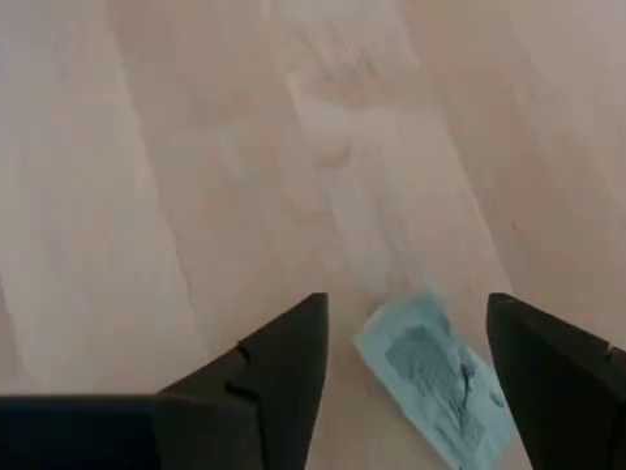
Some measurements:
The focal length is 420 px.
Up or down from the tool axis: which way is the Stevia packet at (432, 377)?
In the tool frame, the vertical direction toward the Stevia packet at (432, 377) is down.
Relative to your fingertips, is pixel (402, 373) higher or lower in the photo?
In the photo, pixel (402, 373) appears lower than the fingertips.
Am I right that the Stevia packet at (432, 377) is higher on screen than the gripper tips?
No.
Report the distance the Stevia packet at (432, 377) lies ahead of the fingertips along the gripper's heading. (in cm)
The remaining forward travel before the fingers are even with the Stevia packet at (432, 377) is 0.7 cm.
